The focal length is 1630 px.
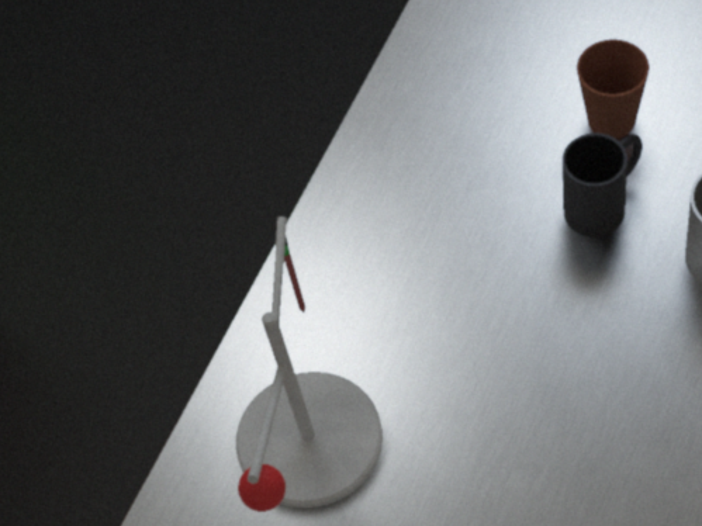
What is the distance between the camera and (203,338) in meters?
2.68

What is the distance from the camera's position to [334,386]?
1617 mm

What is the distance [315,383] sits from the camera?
1.62 metres

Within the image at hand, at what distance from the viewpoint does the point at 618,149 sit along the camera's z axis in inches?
64.52

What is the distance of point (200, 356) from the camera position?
266.4 centimetres

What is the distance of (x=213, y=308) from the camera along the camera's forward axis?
8.889 feet

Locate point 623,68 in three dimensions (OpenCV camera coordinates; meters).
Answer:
(0.291, -0.208, 1.733)

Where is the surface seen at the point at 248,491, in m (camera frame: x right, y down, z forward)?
(-0.084, 0.188, 1.344)

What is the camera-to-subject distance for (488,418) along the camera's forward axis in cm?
159.2

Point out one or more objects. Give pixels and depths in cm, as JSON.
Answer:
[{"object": "cup", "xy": [612, 76], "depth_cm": 174.7}, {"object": "mug", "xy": [597, 165], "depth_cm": 168.5}, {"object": "ball", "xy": [262, 490], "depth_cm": 134.1}]

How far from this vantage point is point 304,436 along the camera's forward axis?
5.184 ft
